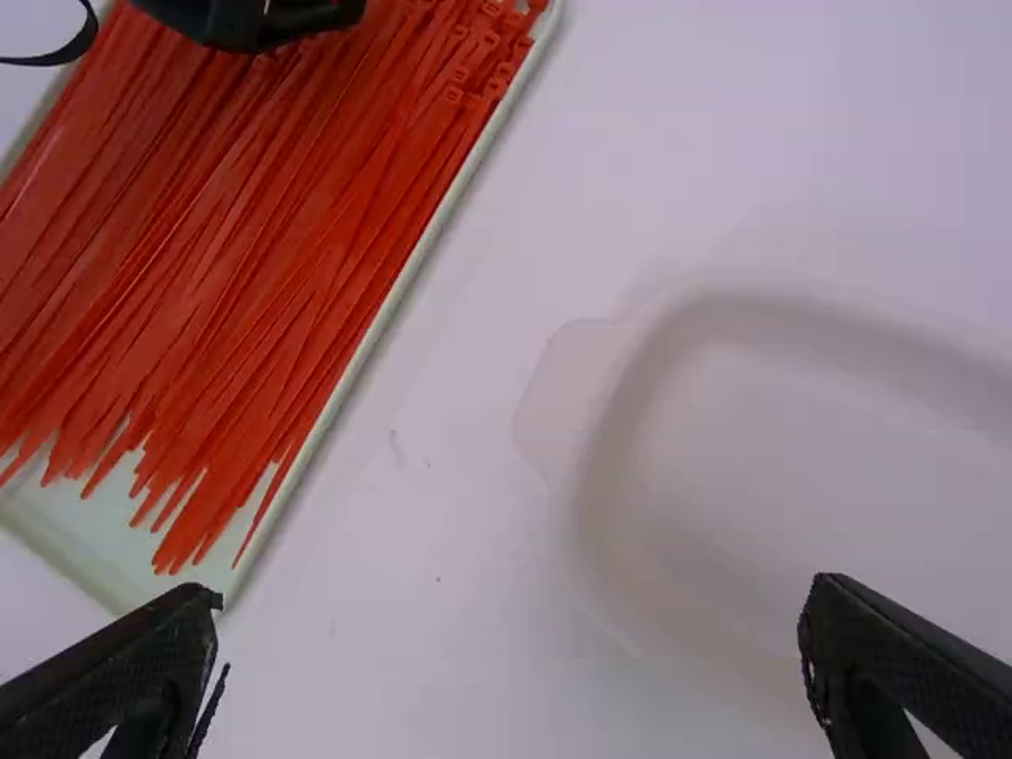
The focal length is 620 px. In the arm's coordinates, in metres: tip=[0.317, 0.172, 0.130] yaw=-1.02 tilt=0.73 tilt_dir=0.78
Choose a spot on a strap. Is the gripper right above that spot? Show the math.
Strap: pixel (75, 48)
Spot straight below the gripper: (595, 570)
Gap right in the picture ≈ -0.290 m
Gap up in the picture ≈ 0.296 m
Picture right, in the arm's axes = (cos(yaw), sin(yaw)) = (cos(-1.02), sin(-1.02)) = (0.523, -0.852)
Picture up, in the arm's axes = (-sin(yaw), cos(yaw)) = (0.852, 0.523)
Move = gap right × picture right + gap up × picture up = -0.290 × (0.523, -0.852) + 0.296 × (0.852, 0.523) = (0.101, 0.402) m
Goal = tip + move = (0.317, 0.172) + (0.101, 0.402) = (0.418, 0.574) m
Length of the move = √(0.101² + 0.402²) = 0.414 m
Lined up (within 0.02 m)? 0.414 ≥ 0.02, so no
